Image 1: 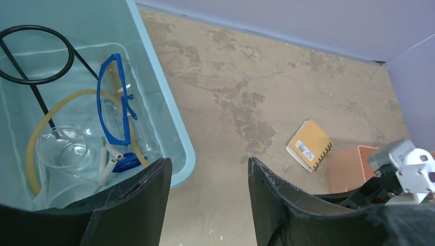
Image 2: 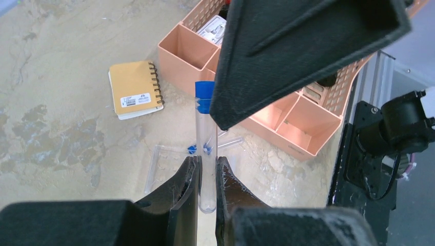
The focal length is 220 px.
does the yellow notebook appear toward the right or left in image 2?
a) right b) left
b)
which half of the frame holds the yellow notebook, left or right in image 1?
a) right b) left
a)
